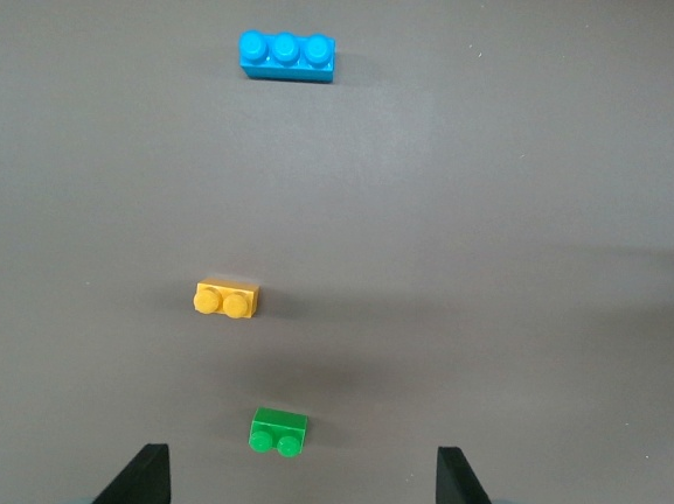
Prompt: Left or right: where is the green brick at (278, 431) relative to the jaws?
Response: left

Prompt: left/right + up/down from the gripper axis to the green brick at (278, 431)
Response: 5.5cm to the left, 13.9cm down

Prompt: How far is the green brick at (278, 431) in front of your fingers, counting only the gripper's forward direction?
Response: about 35.0cm

